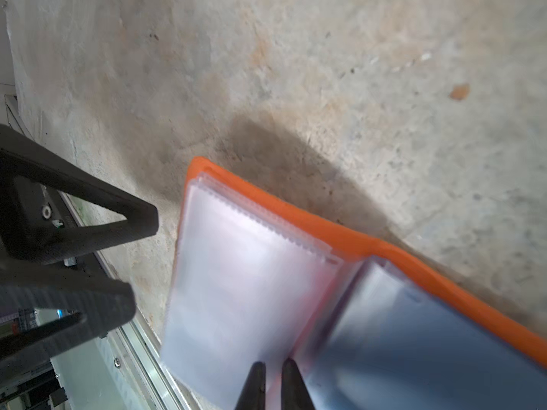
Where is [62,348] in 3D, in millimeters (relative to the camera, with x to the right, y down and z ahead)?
(-73, 46, 84)

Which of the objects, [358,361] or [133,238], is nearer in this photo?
[358,361]

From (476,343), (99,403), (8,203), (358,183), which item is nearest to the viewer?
(476,343)

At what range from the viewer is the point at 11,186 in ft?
0.36

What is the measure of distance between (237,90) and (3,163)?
0.329 feet

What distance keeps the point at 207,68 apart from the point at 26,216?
10.6cm

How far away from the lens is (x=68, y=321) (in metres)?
0.08

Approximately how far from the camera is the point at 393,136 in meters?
0.08

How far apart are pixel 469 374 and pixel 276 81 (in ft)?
0.33

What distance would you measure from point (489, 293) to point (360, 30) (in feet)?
0.25

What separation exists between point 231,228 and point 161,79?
0.10 metres

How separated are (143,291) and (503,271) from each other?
0.713ft

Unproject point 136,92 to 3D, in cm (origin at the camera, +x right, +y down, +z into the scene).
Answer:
(-8.6, -6.5, 16.5)

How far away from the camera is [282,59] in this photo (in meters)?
0.10

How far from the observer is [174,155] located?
147 millimetres

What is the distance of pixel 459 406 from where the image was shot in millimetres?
63

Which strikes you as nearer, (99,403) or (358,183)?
(358,183)

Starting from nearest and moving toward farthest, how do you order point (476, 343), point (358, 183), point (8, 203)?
point (476, 343) → point (358, 183) → point (8, 203)

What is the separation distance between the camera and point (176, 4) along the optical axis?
130 mm

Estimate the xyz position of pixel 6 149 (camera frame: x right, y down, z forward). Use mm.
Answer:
(-109, -21, 106)

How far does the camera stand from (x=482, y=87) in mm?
64

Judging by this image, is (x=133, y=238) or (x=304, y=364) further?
(x=133, y=238)

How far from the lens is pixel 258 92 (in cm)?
10.5
